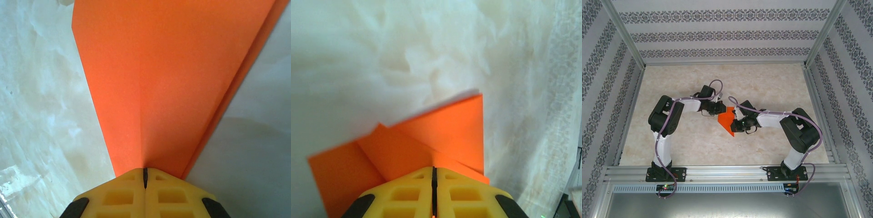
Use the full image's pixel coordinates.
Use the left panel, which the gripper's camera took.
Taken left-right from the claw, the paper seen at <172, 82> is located 11 millimetres to the right.
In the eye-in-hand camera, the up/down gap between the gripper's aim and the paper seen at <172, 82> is 51 millimetres up.
